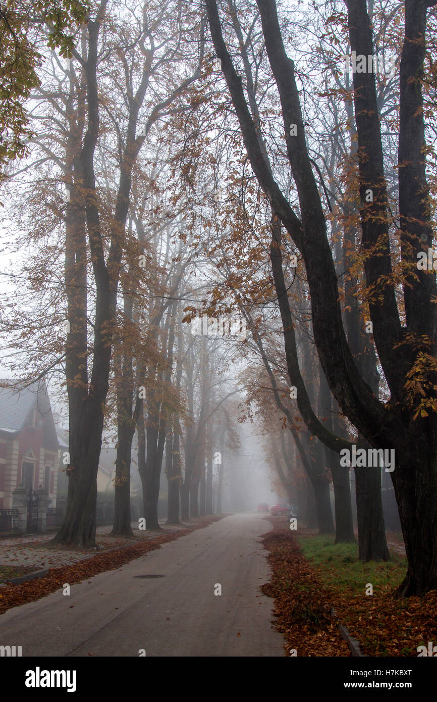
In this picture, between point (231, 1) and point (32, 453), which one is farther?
point (32, 453)

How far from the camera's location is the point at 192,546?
733 inches

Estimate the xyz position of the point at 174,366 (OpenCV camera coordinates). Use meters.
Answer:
(-3.07, 1.07, 35.28)

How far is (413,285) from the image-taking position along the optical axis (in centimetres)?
719

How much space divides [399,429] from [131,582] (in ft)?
21.5

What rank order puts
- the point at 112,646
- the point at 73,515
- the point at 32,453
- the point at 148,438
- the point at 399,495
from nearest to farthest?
the point at 112,646 < the point at 399,495 < the point at 73,515 < the point at 148,438 < the point at 32,453

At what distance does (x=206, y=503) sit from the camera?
52844 mm

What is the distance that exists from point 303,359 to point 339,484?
26.5 ft

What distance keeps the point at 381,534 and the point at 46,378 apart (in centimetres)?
1191

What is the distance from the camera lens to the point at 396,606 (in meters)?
6.31

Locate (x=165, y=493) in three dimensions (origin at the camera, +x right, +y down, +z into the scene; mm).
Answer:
(-5074, 13668, 48750)

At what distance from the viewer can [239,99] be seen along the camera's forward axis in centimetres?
877

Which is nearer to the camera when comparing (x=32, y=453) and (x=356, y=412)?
(x=356, y=412)

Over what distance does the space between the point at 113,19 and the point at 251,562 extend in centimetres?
1647

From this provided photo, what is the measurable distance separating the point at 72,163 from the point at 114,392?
8.70 m

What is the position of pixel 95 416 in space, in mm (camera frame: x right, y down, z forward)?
(-3843, 2035, 15781)

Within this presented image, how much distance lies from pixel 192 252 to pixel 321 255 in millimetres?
17362

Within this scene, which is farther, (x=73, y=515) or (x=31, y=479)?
(x=31, y=479)

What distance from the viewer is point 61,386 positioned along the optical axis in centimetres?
1642

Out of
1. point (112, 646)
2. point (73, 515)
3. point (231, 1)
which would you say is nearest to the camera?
point (112, 646)

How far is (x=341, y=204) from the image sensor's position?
431 inches

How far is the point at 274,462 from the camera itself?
40.1 meters

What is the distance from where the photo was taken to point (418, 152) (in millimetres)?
7547
